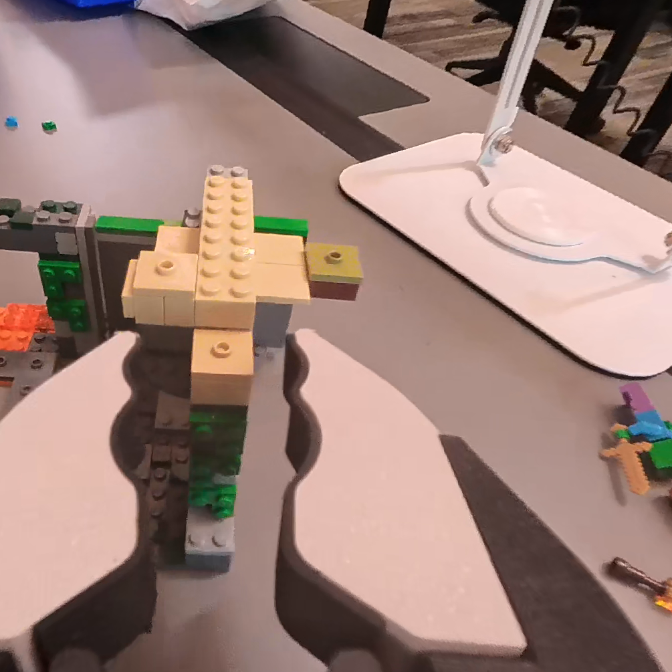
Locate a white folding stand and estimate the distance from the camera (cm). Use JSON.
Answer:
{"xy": [546, 245], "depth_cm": 36.5}

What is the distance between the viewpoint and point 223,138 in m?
0.42

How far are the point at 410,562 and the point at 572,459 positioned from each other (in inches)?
8.07

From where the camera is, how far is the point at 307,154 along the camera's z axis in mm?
420

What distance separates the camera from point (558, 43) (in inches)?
119.70

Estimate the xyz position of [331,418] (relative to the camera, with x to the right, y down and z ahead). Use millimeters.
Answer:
(-2, 15, 99)

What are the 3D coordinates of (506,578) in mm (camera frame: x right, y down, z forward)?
(21, 31, 74)

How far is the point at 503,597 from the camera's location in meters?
0.07

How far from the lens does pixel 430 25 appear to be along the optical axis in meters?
3.31

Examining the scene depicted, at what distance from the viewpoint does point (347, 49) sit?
603mm

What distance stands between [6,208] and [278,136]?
0.925 feet

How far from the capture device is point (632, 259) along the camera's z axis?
1.220 feet

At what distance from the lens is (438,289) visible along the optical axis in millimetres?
328
